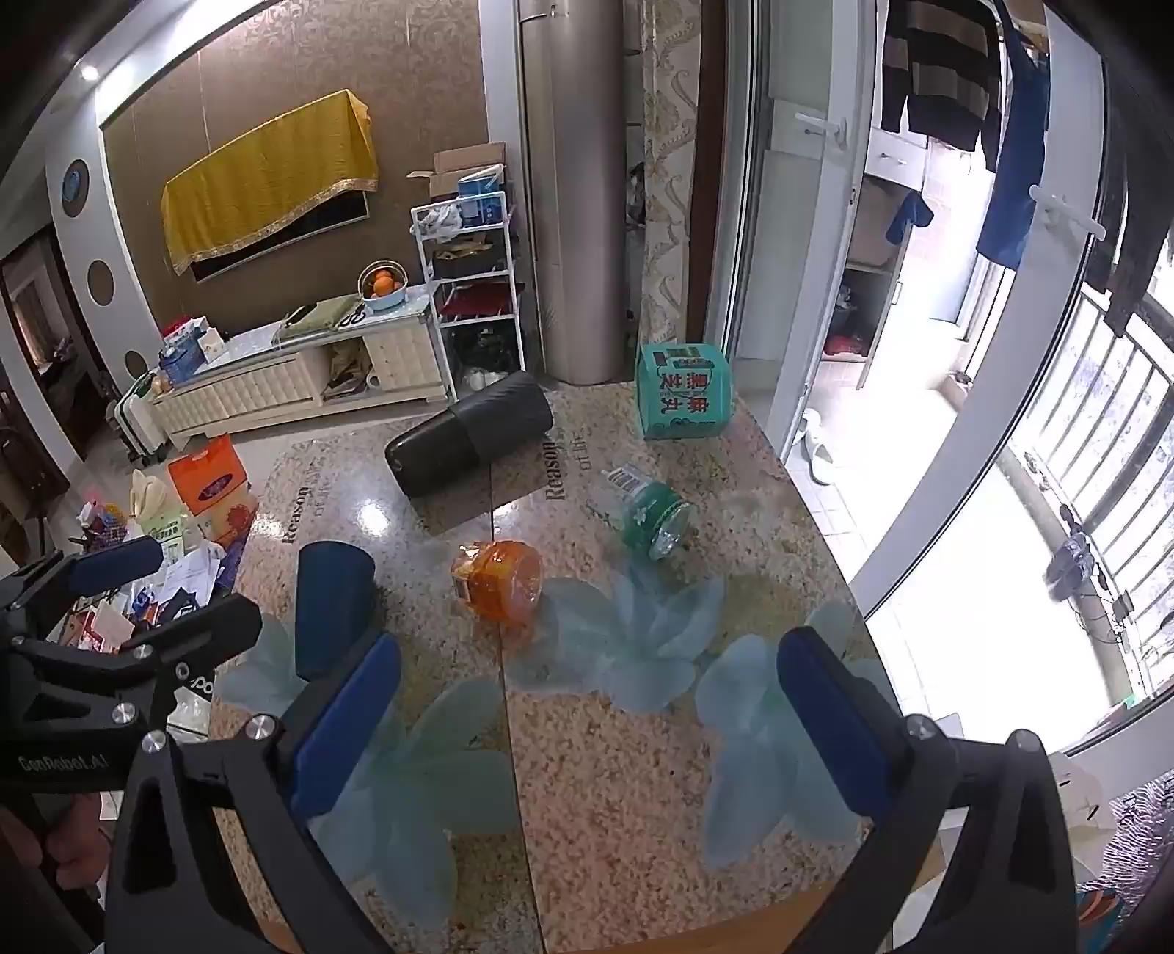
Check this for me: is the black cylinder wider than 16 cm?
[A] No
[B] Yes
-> [A] No
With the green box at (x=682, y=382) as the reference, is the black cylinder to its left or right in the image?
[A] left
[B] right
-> [A] left
